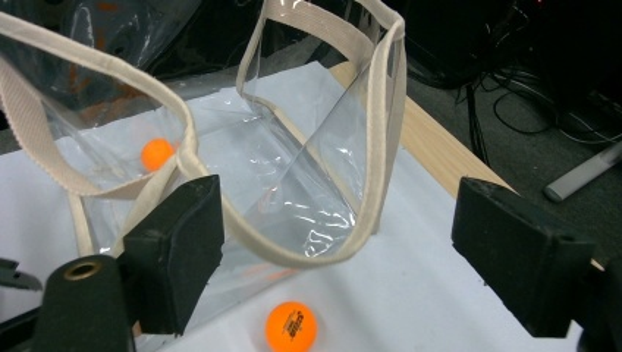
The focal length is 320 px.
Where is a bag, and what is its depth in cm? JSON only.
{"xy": [283, 123], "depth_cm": 40.1}
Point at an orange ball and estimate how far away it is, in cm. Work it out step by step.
Position in the image: (291, 323)
Opposite edges: (266, 327), (316, 327)
Span in pixels = 316 - 266 = 50 px
Actual span ≈ 3.7 cm
Distance from the camera = focal length × actual span / span in pixels = 320 × 3.7 / 50 = 23.7 cm
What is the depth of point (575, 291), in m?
0.065
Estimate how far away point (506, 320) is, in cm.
28.4
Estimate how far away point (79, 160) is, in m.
0.345
